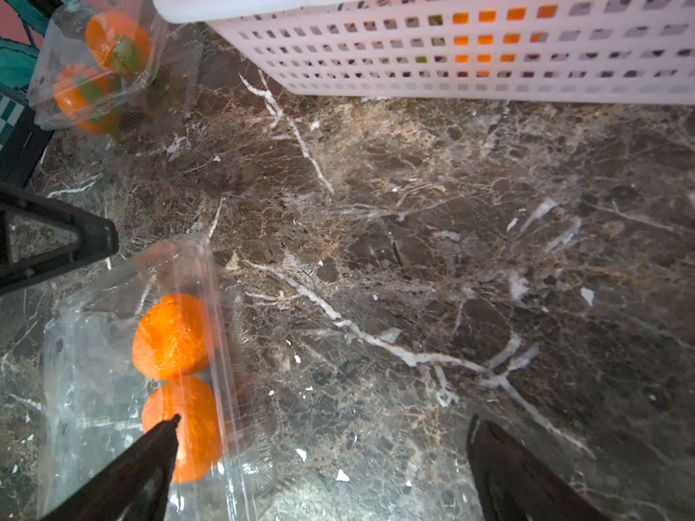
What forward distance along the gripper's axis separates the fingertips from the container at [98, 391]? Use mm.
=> Estimated 128 mm.
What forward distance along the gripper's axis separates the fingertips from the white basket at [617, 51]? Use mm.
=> Estimated 90 mm.
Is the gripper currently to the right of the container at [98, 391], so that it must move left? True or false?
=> true
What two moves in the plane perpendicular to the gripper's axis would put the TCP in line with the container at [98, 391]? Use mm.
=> You'd move 206 mm left and 126 mm down.
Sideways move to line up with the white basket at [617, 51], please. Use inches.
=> 5.0 in right or so.
